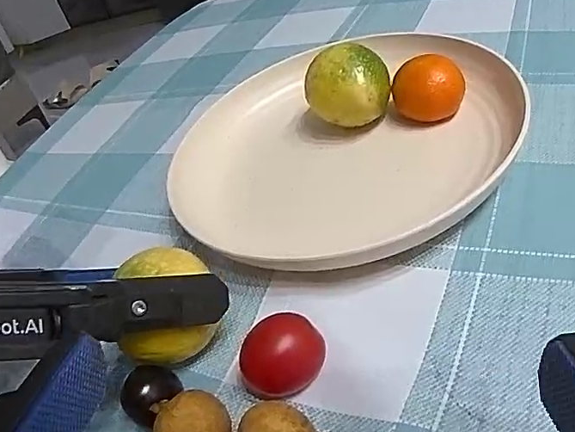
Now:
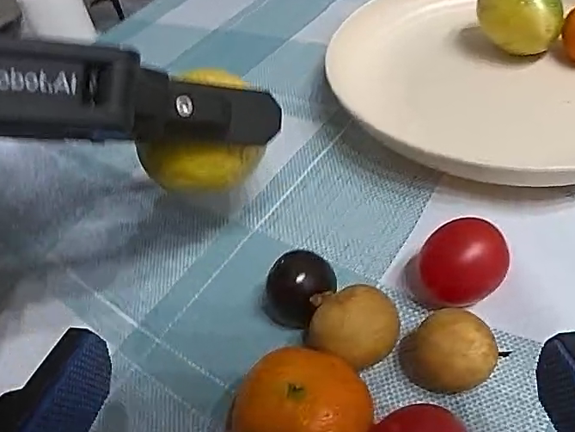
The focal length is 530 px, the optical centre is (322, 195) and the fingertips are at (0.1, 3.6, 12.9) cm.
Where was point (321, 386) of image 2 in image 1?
out of view
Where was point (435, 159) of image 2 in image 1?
[259, 261]
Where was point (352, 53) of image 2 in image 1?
[192, 167]
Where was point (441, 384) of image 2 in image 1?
out of view
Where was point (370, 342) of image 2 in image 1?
out of view
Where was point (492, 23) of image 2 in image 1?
[318, 104]
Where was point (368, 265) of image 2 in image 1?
[214, 367]
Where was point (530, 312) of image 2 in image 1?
[357, 390]
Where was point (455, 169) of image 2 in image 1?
[281, 265]
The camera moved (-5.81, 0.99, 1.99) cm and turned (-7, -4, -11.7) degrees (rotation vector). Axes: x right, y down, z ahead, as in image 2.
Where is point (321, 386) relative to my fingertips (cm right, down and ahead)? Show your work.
Same point in image 1: out of view, so can't triangulate
Estimated depth ~ 13.2 cm
Right of the camera ~ 0.0 cm
Down from the camera ~ 5.0 cm
Offset = (right, down, depth) - fingertips = (0.0, 5.0, 13.2) - (0.1, 3.6, 12.9) = (-0.1, 1.4, 0.3) cm
Between the fingers? maybe
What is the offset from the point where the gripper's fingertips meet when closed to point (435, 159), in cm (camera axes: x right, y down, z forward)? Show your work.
Same point in image 1: (259, 261)
Lens distortion: small
With the camera's turn undone = (259, 261) rotated by (7, 4, 11.7) degrees = (291, 186)
Disparity in x = 291 - 435 = -144 px
Pixels from centre = 291 - 322 = -31 px
Depth = (focal length * move right - pixels from centre * move ahead) / disparity = (530 * (-5.81) - (-31) * 1.99) / (-144) = (-3079.3 - (-61.69)) / (-144) = -3017.61 / (-144) = 21.0 cm
Right of the camera = (x - centre x) * depth / focal length = (435 - 322) * 21.0 / 530 = 4.5 cm
Down from the camera = (y - centre y) * depth / focal length = (159 - 195) * 21.0 / 530 = -1.4 cm
Offset = (right, down, depth) - fingertips = (4.5, -1.4, 21.0) - (0.1, 3.6, 12.9) = (4.4, -5.0, 8.1) cm
Between the fingers? no
